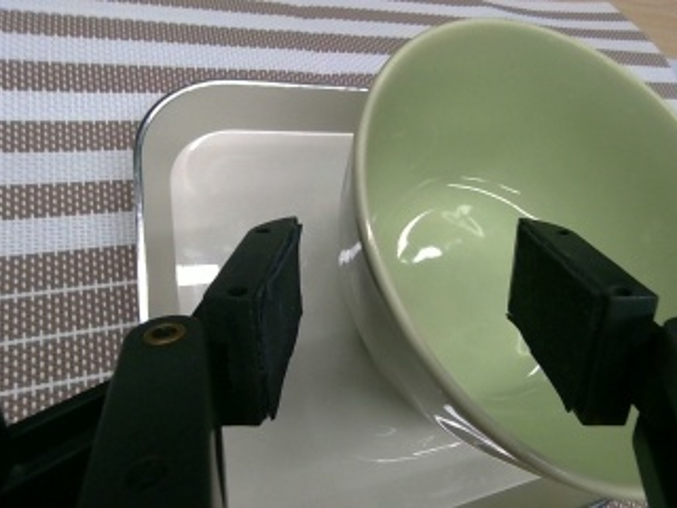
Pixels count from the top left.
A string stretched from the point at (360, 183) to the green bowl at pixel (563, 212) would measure 10.5 centimeters.
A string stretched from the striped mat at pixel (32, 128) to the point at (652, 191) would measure 19.6 centimeters.
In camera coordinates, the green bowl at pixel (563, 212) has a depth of 16.0 centimeters.
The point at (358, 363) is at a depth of 14.3 centimeters.
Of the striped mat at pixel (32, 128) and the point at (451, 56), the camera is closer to the point at (451, 56).
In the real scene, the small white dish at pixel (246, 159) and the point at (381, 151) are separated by 5.3 centimeters, point to point.
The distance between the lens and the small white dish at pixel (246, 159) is 16.0 centimeters.
